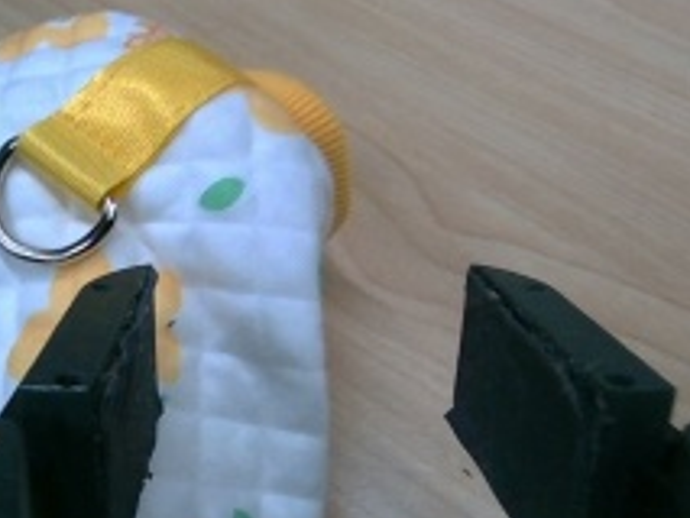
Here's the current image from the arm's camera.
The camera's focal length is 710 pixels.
Q: Seen from the camera, which is farther off, the spot at pixel (474, 186) or the spot at pixel (643, 406)?
A: spot at pixel (474, 186)
Q: Seen from the camera, which is farther off, the spot at pixel (102, 296) or the spot at pixel (345, 247)?
A: spot at pixel (345, 247)
Q: Seen from the camera, which is farther off, the spot at pixel (289, 166) or the spot at pixel (510, 179)?
A: spot at pixel (510, 179)
Q: How far off is the spot at pixel (251, 464) from whoever took this picture (inches)? Number only.
A: 4.4
